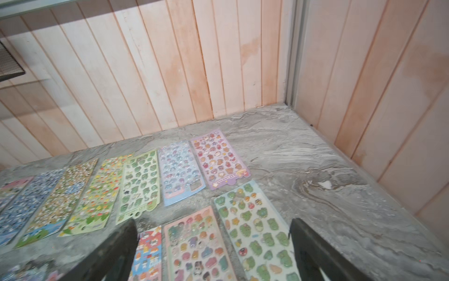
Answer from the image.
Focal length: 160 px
Operator: tcp to the lilac sticker sheet at column 223, row 167 along the approach axis, how far
Give it in m.
Robot: 0.254 m
Operator: How far do the fingertips need to slide left or right to match up with the lilac sticker sheet at column 223, row 167 (m)?
Robot: 0.016 m to the right
